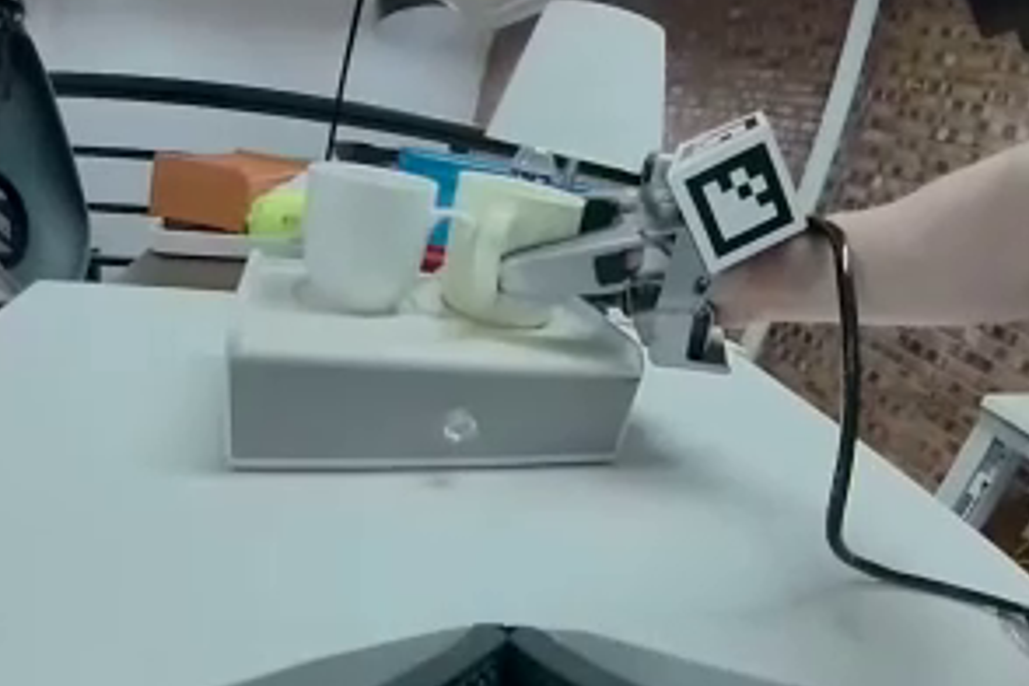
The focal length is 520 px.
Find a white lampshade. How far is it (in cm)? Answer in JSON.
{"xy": [586, 92], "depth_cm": 52.0}
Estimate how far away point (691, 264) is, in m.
0.292
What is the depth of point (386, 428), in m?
0.281
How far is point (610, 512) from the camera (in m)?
0.305
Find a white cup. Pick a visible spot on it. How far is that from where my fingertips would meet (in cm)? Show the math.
Where the fingertips would meet: pixel (536, 609), depth: about 11.0 cm
White cup: pixel (369, 218), depth: about 28.5 cm
Ahead = object depth - fingertip depth = 28.5 - 11.0 = 17.5 cm
Right of the fingertips: about -8.1 cm
Down from the fingertips: about -13.7 cm
Total distance = sqrt(ahead^2 + right^2 + down^2) = sqrt(17.5^2 + (-8.1)^2 + (-13.7)^2) = 23.7 cm
